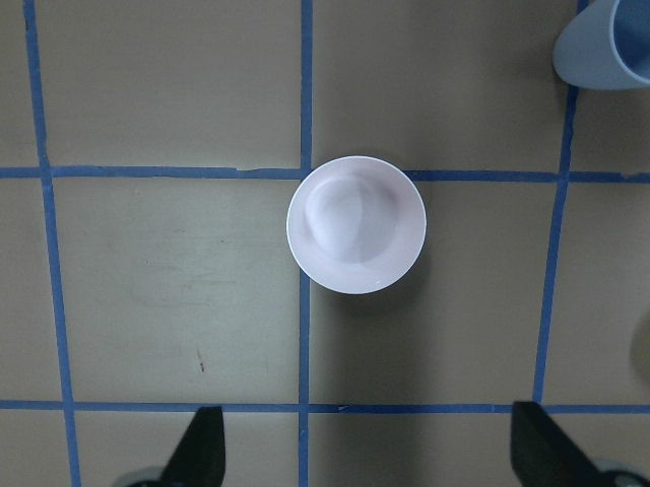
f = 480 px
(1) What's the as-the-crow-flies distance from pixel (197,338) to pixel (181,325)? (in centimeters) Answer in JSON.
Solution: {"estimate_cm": 2.0}
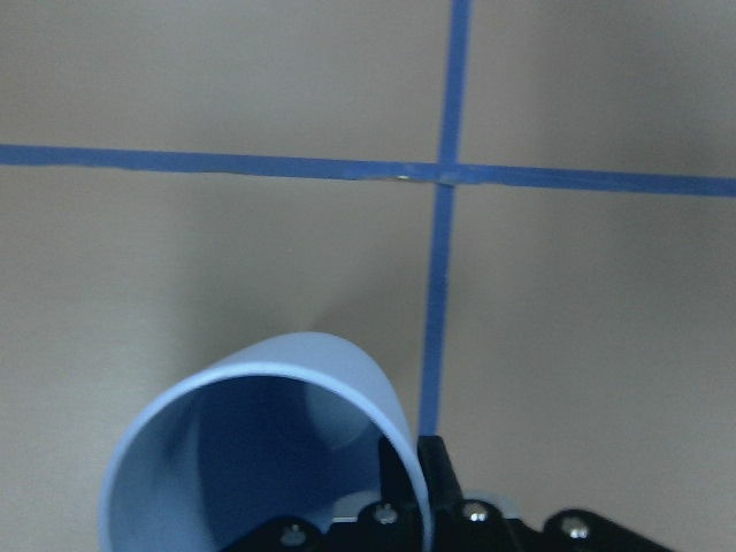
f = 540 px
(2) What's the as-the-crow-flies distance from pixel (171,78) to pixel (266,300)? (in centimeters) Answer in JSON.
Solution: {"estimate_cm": 11.4}
